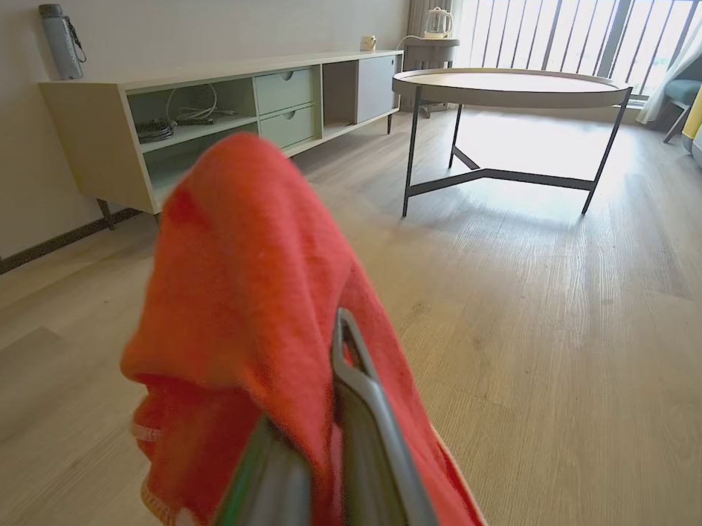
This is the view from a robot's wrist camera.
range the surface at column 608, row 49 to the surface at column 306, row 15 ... 237 centimeters
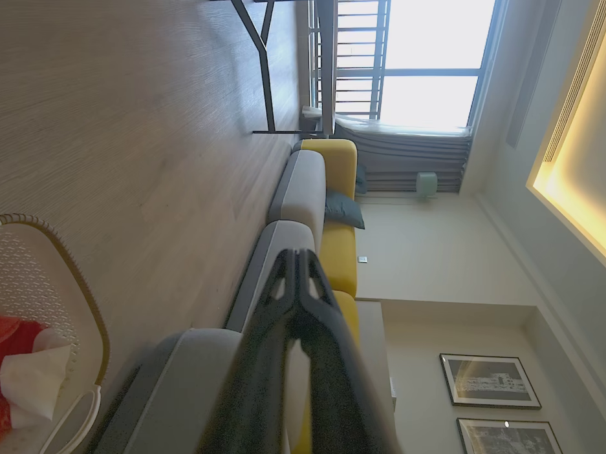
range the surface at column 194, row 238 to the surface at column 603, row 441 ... 266 centimeters
